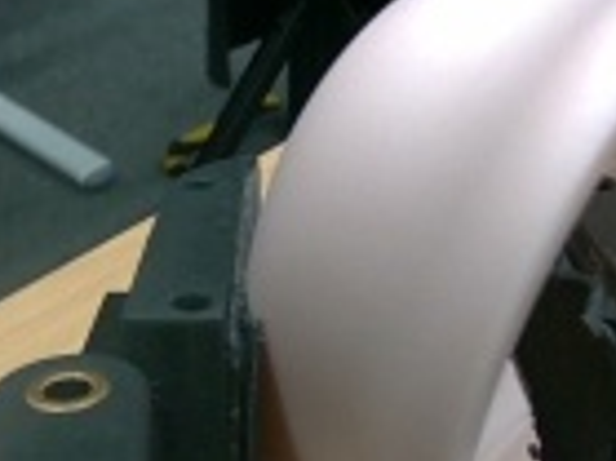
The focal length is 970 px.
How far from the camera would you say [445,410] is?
2.98 inches

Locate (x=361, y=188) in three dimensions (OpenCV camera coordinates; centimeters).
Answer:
(0.4, -0.3, 7.9)

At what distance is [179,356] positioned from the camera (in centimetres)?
8.0

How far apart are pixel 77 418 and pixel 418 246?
29 millimetres

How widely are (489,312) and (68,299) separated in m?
0.422

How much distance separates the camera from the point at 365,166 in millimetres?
79

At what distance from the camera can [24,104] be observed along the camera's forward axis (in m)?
1.892

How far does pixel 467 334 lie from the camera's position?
7.3cm

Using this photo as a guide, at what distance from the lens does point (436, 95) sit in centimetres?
7.8

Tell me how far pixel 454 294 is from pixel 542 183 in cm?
1.1

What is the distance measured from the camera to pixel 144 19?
2.195 metres

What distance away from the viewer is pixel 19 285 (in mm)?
1471

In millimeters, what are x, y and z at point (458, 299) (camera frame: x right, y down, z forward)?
(12, 5, 73)

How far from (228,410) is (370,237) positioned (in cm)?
1.9

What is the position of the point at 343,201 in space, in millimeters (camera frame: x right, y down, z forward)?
(3, -2, 79)

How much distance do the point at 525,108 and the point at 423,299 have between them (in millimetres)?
17

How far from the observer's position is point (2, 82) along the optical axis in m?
1.954
